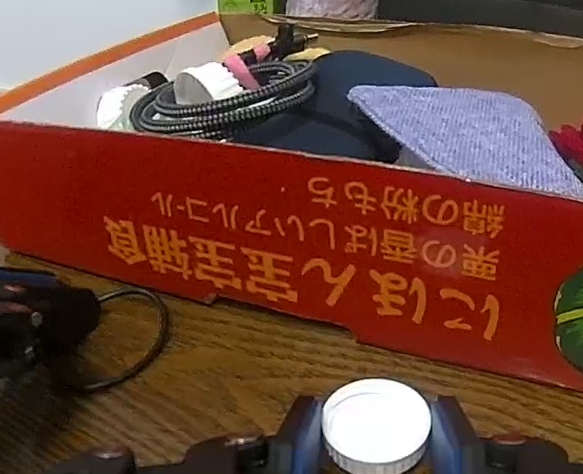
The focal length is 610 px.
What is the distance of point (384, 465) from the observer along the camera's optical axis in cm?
13.6

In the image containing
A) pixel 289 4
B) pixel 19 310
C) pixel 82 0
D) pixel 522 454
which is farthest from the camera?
pixel 82 0

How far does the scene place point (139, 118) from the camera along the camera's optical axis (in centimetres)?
27.5

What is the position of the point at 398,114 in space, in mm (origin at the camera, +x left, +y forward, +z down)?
(-43, 247, -51)

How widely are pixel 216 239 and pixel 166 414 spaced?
63 millimetres

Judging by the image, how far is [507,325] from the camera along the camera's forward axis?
18.1 cm

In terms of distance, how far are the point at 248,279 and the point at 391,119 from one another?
8.7 centimetres

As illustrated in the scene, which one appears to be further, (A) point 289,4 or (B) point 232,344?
(A) point 289,4

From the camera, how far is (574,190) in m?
0.209

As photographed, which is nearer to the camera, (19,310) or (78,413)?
(19,310)

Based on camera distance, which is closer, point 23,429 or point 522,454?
point 522,454

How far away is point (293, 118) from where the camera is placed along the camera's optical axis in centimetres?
27.2

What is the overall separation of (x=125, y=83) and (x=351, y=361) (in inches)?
9.00

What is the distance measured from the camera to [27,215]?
26.7cm

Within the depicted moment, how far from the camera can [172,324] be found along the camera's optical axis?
0.235 metres

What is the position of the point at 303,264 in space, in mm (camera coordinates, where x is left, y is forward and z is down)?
(-4, 205, 9)

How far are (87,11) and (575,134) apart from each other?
3.171ft

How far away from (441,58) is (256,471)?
0.330m

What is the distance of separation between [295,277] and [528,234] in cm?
8.1

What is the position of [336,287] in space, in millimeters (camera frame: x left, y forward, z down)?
(-15, 204, 17)

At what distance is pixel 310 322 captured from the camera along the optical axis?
0.750 feet

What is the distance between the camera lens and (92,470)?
85 millimetres

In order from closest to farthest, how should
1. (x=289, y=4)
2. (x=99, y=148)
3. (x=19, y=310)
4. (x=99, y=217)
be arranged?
(x=19, y=310)
(x=99, y=148)
(x=99, y=217)
(x=289, y=4)
